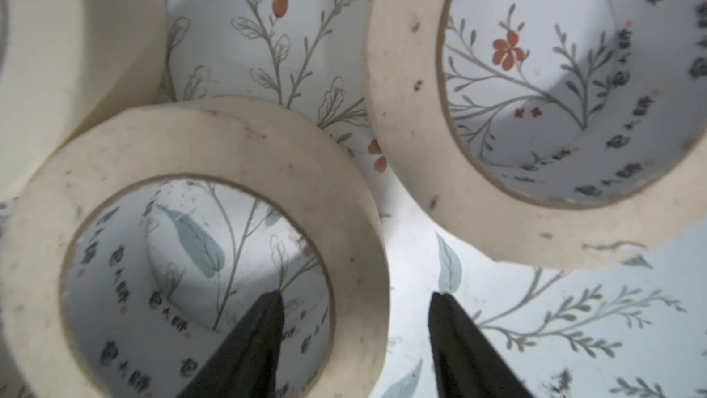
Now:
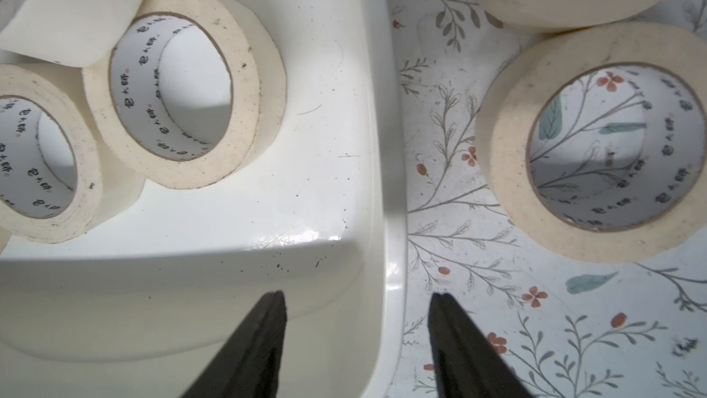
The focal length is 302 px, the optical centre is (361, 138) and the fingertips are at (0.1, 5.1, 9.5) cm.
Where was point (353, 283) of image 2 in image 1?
out of view
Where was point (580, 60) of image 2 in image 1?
[49, 235]
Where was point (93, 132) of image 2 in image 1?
out of view
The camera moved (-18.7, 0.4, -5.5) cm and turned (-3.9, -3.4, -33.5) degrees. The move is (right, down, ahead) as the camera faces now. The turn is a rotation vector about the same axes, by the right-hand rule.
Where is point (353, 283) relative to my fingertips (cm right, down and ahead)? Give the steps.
Same point in image 1: out of view, so can't triangulate
Estimated depth ≈ 20.4 cm
Right of the camera ≈ -0.5 cm
Down from the camera ≈ 9.1 cm
From the fingertips = (right, down, depth) - fingertips = (-0.5, 9.1, 20.4) - (0.1, 5.1, 9.5) = (-0.6, 4.0, 10.9) cm
Between the fingers? no
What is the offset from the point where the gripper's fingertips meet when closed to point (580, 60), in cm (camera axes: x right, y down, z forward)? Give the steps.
Same point in image 1: (49, 235)
Lens distortion: small
With the camera's turn undone = (49, 235) rotated by (3.9, 3.4, 33.5) degrees = (87, 38)
Shift in x = 87 - 580 = -493 px
Pixels from centre = 87 - 361 = -274 px
Depth = (focal length * move right - pixels from centre * move ahead) / shift = (302 * (-18.7) - (-274) * (-5.5)) / (-493) = (-5647.4 - 1507) / (-493) = -7154.4 / (-493) = 14.5 cm
Right of the camera ≈ 10.6 cm
Down from the camera ≈ -3.5 cm
From the fingertips = (right, down, depth) - fingertips = (10.6, -3.5, 14.5) - (0.1, 5.1, 9.5) = (10.5, -8.6, 5.0) cm
Between the fingers? no
